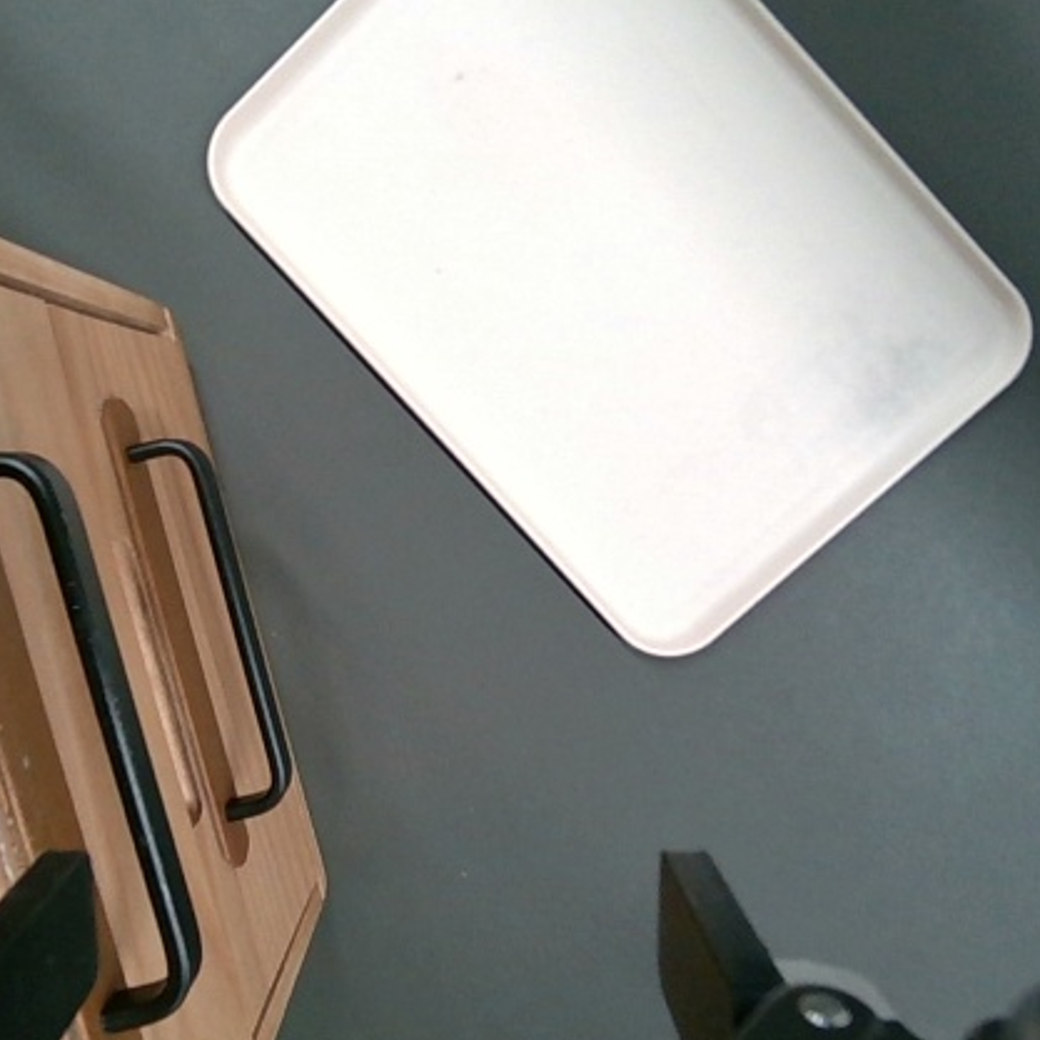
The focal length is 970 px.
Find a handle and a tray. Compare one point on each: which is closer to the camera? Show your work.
Handle: pixel (278, 751), depth ≈ 41.1 cm
Tray: pixel (549, 170), depth ≈ 50.3 cm
Compare the depths: 41.1 < 50.3
Closer: handle
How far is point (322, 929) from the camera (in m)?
0.563
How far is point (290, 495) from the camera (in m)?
0.532
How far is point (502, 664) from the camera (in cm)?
53.5
